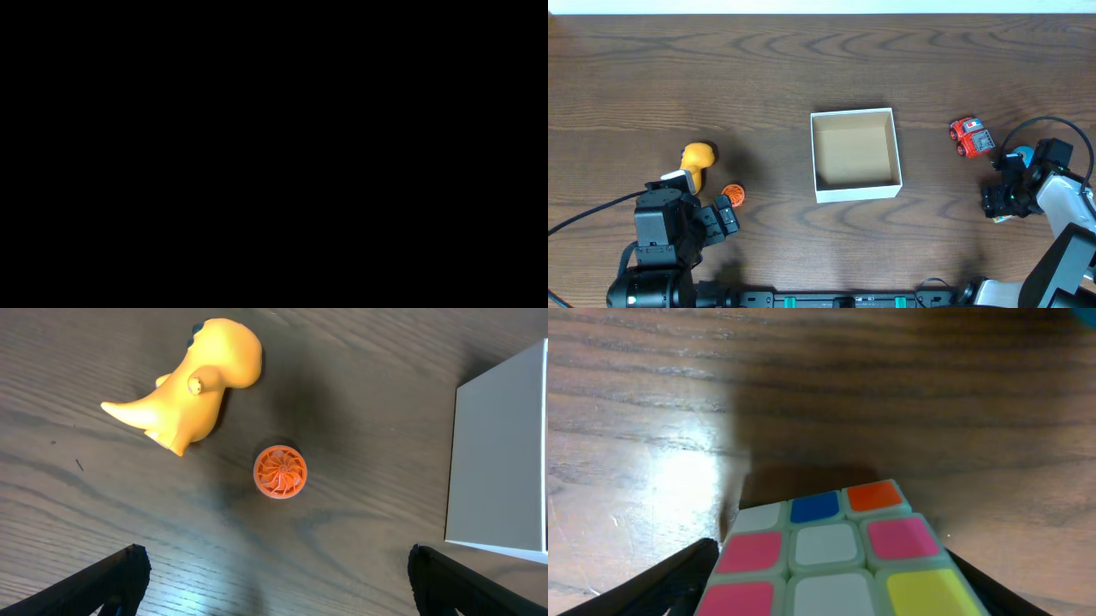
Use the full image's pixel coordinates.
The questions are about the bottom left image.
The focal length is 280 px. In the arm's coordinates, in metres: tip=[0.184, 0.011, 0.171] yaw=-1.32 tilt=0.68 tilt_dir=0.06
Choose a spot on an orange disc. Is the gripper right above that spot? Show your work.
Orange disc: at (279, 472)
Where the gripper would land: (247, 534)
Offset right in the image: about 0.027 m
Offset up in the image: about 0.058 m
Image right, in the arm's axes = (cos(yaw), sin(yaw)) = (cos(-1.32), sin(-1.32)) = (0.248, -0.969)
Image up, in the arm's axes = (-sin(yaw), cos(yaw)) = (0.969, 0.248)
Move = offset right * image right + offset up * image up = 0.027 * (0.248, -0.969) + 0.058 * (0.969, 0.248) = (0.063, -0.012) m
New position = tip + move = (0.184, 0.011) + (0.063, -0.012) = (0.247, -0.001) m
Distance to move = sqrt(0.063^2 + (-0.012)^2) = 0.064 m
Lined up (within 0.02 m)? 0.064 >= 0.02, so no
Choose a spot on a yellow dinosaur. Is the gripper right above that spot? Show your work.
Yellow dinosaur: at (193, 389)
Where the gripper would land: (247, 534)
Offset right in the image: about -0.048 m
Offset up in the image: about 0.109 m
Image right, in the arm's axes = (cos(yaw), sin(yaw)) = (cos(-1.32), sin(-1.32)) = (0.248, -0.969)
Image up, in the arm's axes = (-sin(yaw), cos(yaw)) = (0.969, 0.248)
Move = offset right * image right + offset up * image up = -0.048 * (0.248, -0.969) + 0.109 * (0.969, 0.248) = (0.094, 0.074) m
New position = tip + move = (0.184, 0.011) + (0.094, 0.074) = (0.278, 0.085) m
Distance to move = sqrt(0.094^2 + 0.074^2) = 0.120 m
Lined up (within 0.02 m)? 0.120 >= 0.02, so no
